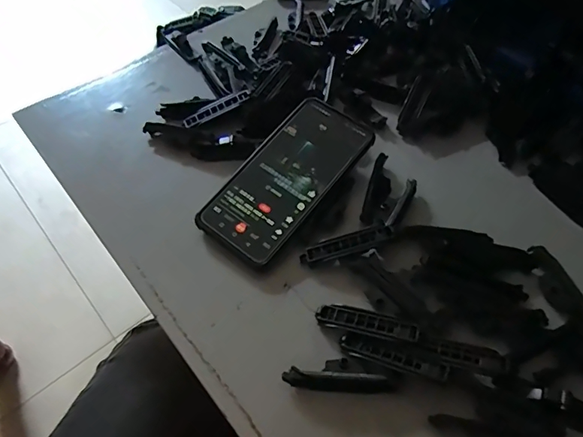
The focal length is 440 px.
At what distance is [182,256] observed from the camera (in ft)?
1.240

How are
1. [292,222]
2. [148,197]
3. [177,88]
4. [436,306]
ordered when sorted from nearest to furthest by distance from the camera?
[436,306] → [292,222] → [148,197] → [177,88]

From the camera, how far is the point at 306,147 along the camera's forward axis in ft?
1.339

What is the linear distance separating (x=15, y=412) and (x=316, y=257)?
799 millimetres

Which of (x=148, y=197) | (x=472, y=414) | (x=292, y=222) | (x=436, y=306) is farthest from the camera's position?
(x=148, y=197)

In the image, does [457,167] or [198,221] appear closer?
[198,221]

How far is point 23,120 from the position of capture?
483 millimetres

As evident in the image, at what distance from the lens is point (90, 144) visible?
460mm

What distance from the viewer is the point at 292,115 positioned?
0.426 m

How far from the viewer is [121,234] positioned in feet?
1.263

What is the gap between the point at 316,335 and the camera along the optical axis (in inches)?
13.14

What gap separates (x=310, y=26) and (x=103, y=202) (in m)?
0.326

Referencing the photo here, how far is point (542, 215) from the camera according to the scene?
0.394 metres

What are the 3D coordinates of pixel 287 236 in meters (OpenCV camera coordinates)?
(-0.003, 0.015, 0.369)

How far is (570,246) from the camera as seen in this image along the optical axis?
0.373 m

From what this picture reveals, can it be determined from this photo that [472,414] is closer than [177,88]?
Yes

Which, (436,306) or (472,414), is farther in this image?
(436,306)

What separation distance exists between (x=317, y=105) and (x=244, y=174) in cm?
9.9

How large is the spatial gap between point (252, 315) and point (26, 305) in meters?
0.926

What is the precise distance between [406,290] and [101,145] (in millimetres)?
339

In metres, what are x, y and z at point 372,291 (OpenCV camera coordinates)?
(0.064, 0.058, 0.348)

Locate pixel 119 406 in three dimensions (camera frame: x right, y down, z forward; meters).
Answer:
(-0.160, 0.174, 0.409)

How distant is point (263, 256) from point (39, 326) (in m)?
0.912
